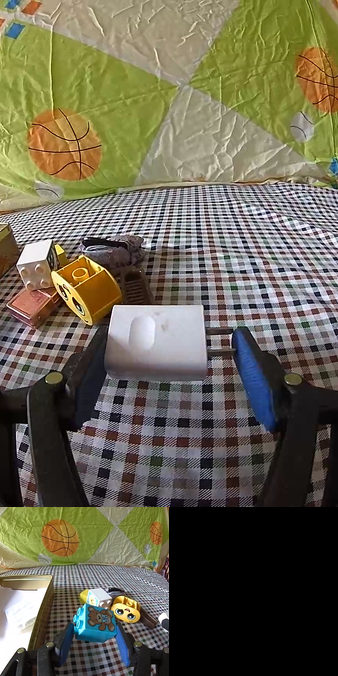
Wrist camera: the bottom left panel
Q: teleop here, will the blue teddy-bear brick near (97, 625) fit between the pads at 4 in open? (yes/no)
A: Yes.
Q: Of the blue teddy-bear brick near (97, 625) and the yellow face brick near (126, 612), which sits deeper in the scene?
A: The yellow face brick.
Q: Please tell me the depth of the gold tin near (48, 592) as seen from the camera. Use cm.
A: 18.6 cm.
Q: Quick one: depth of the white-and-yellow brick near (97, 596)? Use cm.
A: 18.4 cm.
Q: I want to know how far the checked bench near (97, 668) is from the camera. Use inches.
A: 4.9 in.
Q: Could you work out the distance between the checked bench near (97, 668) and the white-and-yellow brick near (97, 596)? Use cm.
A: 12.1 cm.
